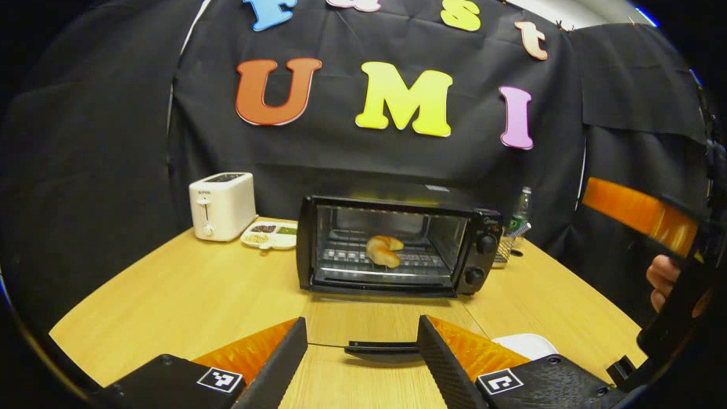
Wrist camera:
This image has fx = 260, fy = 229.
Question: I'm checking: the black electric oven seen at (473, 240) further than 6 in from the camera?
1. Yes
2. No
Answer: 1

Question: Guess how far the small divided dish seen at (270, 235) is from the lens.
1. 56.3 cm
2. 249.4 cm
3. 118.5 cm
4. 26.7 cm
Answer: 1

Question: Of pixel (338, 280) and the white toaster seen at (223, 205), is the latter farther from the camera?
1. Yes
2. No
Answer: 1

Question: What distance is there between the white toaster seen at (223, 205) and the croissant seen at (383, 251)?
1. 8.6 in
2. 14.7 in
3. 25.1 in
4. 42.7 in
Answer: 2

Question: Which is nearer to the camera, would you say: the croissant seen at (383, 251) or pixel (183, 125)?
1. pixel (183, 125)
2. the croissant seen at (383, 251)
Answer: 2

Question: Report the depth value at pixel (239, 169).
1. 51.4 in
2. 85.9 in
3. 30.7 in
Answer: 3

